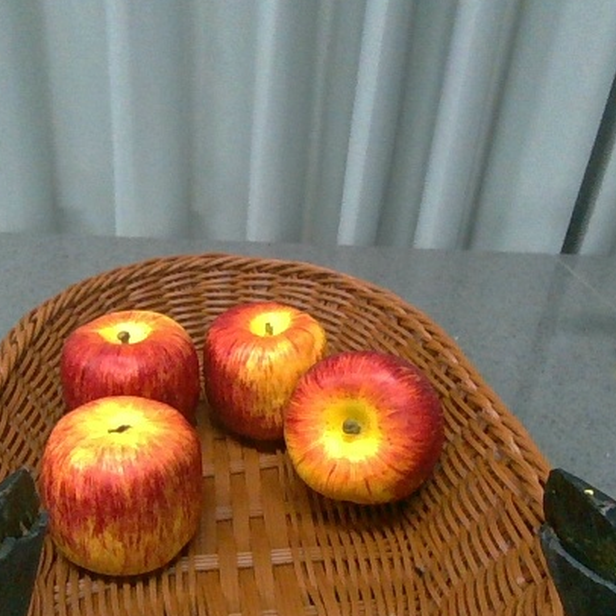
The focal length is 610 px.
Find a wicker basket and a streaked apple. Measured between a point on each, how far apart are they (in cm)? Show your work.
Wicker basket: at (302, 600), depth ≈ 25.0 cm
Streaked apple: at (363, 422), depth ≈ 26.0 cm
Difference across the image ≈ 7.8 cm
Depth difference = 26.0 - 25.0 = 1.0 cm
Total distance = sqrt(difference across the image^2 + depth difference^2) = sqrt(7.8^2 + 1.0^2) = 7.9 cm
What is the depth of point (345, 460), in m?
0.258
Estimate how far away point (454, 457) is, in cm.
28.1
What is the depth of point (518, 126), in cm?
62.1
